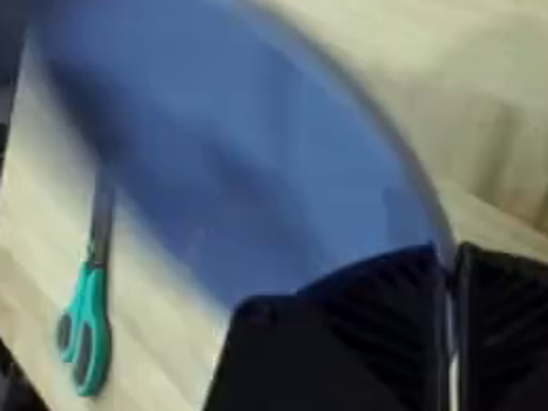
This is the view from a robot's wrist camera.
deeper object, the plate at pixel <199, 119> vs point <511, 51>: Point <511, 51>
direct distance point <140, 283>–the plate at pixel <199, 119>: 402 millimeters
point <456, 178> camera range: 364 millimeters
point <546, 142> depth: 322 millimeters
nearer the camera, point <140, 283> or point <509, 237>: Point <509, 237>
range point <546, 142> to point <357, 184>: 152 millimeters
